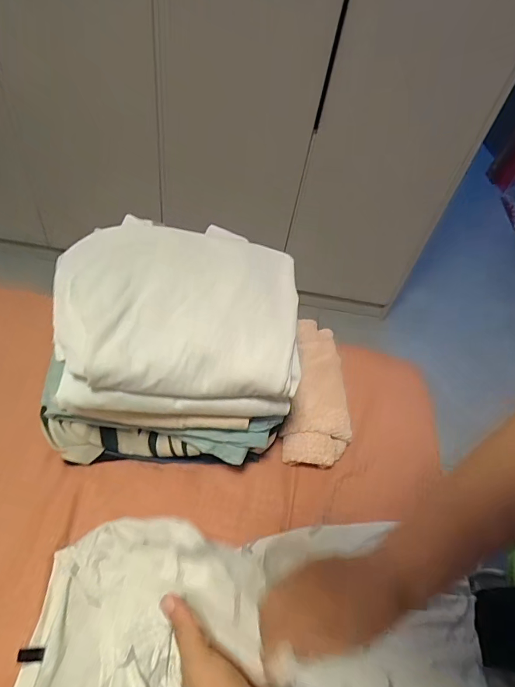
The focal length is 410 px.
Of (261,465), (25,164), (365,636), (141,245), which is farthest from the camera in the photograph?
(25,164)

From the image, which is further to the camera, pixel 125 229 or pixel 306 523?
pixel 306 523

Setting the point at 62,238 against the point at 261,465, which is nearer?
the point at 261,465

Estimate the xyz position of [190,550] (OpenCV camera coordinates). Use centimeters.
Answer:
(-7.8, 23.9, 46.9)

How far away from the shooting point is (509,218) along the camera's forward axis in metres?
2.270

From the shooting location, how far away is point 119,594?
47.6 centimetres

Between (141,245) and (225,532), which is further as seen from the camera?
(225,532)

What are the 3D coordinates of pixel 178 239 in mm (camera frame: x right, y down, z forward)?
(-96, -127, 495)

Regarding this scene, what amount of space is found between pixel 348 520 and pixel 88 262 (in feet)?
1.559

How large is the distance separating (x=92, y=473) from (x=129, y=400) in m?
0.178

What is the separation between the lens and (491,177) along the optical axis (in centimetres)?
237.3

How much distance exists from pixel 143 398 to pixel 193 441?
0.115m

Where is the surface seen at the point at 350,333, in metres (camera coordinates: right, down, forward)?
(0.395, -0.041, 1.722)

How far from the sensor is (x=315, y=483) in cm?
59.7

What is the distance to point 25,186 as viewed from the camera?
1.419 metres

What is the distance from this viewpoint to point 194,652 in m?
0.313

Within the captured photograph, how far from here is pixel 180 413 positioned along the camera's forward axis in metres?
0.474

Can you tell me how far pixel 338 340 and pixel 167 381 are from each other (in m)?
1.391

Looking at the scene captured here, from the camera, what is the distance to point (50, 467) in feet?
1.815

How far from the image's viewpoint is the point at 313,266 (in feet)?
4.669

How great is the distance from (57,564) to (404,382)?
0.616 metres

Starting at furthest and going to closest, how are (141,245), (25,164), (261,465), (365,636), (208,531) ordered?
(25,164) → (261,465) → (208,531) → (141,245) → (365,636)

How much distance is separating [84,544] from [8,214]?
1.453 meters
